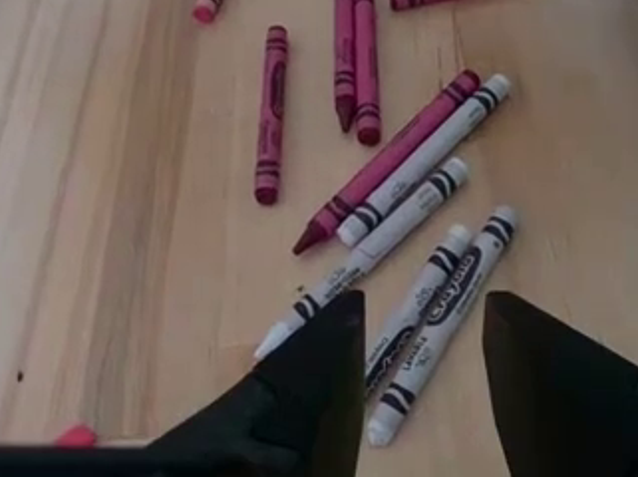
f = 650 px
> Give me the side offset to the white crayon at column 454, row 305, measured from the fingertips. [cm] Use signs: + is right.
+1.4
> The white crayon at column 454, row 305: still ahead of the fingertips after they advance 13 centimetres in the direction they face? Answer yes or no.
no
